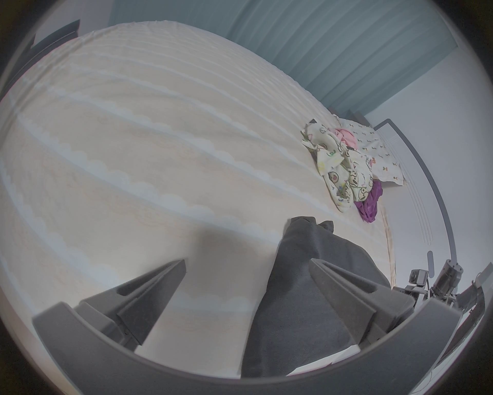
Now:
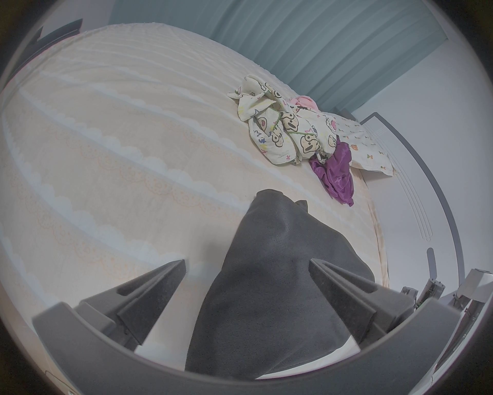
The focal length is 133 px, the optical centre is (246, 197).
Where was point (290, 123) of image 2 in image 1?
[354, 180]
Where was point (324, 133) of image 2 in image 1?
[367, 177]
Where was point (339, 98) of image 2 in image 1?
[353, 101]
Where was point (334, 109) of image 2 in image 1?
[348, 112]
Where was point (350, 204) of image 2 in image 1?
[373, 221]
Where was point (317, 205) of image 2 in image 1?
[359, 233]
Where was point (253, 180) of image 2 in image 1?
[337, 232]
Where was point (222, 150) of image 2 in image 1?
[323, 215]
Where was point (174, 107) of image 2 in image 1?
[289, 178]
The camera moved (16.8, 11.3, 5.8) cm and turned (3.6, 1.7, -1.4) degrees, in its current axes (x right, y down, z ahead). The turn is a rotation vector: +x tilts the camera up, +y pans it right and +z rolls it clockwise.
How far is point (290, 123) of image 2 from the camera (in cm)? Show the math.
Match in image 1: (354, 180)
Lens distortion: too large to triangulate
Estimated depth ≈ 21.0 cm
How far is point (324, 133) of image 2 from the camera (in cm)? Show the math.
Match in image 1: (367, 177)
Lens distortion: too large to triangulate
Estimated depth ≈ 25.6 cm
